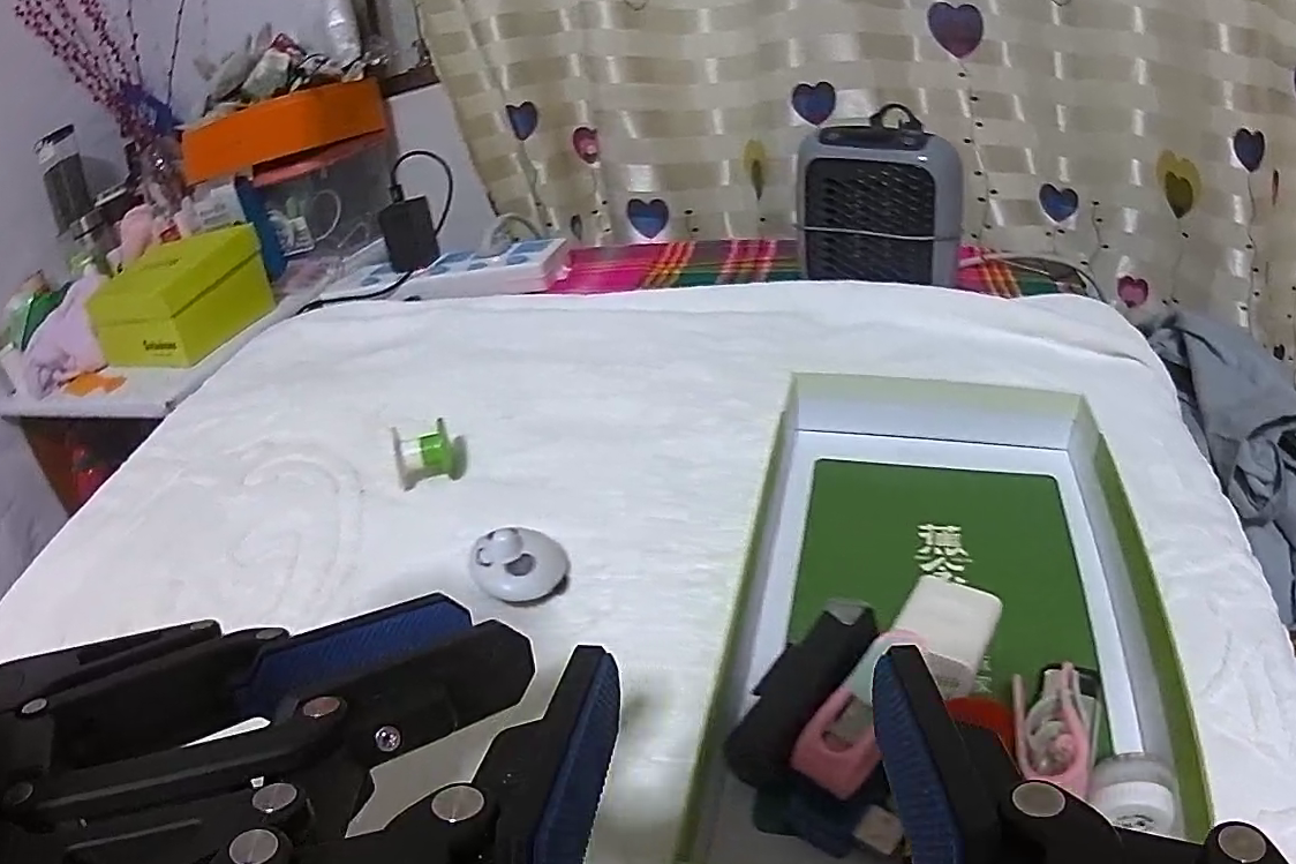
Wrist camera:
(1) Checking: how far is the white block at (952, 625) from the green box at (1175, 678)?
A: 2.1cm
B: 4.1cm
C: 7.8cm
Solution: C: 7.8cm
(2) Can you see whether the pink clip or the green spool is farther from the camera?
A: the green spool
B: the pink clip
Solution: A: the green spool
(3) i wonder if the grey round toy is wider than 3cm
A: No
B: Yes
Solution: B: Yes
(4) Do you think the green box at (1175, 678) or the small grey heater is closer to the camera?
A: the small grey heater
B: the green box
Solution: B: the green box
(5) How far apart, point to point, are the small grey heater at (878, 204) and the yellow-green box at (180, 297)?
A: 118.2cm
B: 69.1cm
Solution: B: 69.1cm
